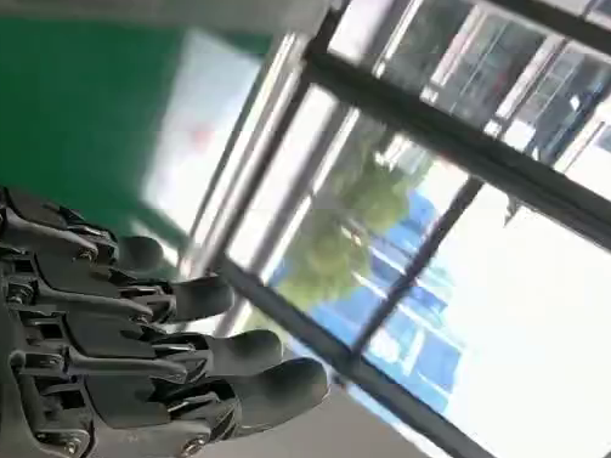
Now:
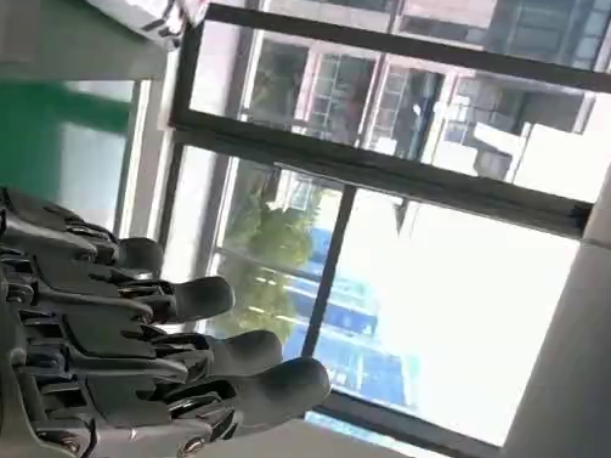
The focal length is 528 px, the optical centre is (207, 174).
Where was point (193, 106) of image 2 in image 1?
[333, 43]
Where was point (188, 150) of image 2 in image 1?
[314, 88]
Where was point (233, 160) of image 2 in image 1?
[355, 109]
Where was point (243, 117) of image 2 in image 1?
[380, 67]
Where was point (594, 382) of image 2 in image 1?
out of view
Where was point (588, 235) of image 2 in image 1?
out of view
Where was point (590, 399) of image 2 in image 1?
out of view
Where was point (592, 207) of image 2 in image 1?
out of view
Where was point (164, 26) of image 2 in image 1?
out of view
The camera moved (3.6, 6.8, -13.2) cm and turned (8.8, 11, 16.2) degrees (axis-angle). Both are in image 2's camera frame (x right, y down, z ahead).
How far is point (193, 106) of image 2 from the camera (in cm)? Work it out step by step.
Match in image 1: (333, 43)
Lens distortion: small
Corrected for the turn = (333, 43) rotated by (-8.8, -11, -16.2) degrees = (200, 113)
Shift in x = 200 - 193 = 7 px, too small to triangulate
Depth by eye: about 286.2 cm
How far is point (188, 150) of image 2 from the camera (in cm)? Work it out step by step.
Match in image 1: (314, 88)
Lens distortion: small
Corrected for the turn = (314, 88) rotated by (-8.8, -11, -16.2) degrees = (196, 158)
Shift in x = 196 - 188 = 8 px, too small to triangulate
Depth by eye: about 288.3 cm
